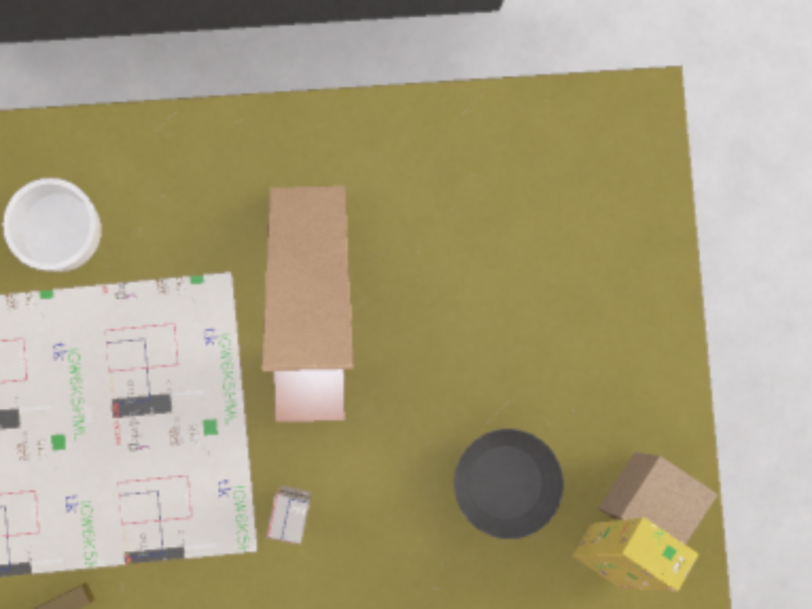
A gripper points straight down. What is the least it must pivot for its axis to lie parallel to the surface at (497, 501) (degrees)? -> 90
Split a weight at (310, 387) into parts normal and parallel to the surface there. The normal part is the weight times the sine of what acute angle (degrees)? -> 90
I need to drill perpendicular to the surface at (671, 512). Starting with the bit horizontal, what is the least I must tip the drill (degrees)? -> 90
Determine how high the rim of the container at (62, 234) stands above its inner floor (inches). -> 1.1
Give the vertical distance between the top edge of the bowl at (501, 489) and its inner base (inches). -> 0.6
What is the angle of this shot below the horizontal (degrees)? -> 83
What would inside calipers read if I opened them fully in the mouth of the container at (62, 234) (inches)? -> 2.4
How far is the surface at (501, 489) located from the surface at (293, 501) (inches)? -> 6.7
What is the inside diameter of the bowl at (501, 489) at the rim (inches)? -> 3.1
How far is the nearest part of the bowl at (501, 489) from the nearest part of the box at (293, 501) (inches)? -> 4.1
